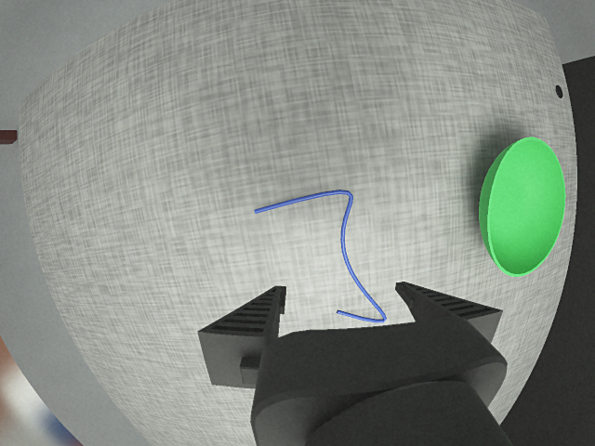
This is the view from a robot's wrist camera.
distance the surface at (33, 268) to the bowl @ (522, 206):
226 centimeters.
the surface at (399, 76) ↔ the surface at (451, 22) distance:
11 centimeters.
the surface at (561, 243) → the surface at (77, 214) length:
69 centimeters.
